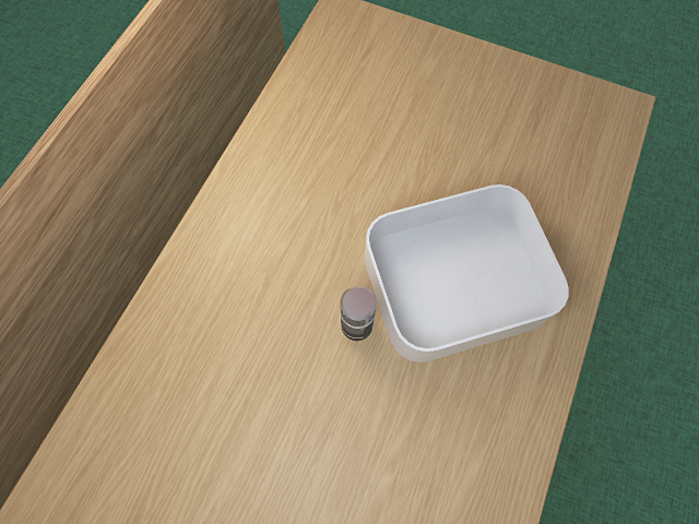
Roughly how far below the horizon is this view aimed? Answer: 68°
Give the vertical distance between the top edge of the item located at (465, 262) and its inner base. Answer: 0.08 m
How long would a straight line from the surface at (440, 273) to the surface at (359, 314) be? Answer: 0.22 m
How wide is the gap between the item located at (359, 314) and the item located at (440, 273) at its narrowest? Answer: 0.02 m
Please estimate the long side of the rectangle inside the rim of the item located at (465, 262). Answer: 0.27 m
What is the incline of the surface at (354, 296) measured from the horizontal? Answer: 1°
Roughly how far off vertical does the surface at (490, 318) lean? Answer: 90°
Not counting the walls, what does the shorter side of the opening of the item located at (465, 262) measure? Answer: 0.23 m
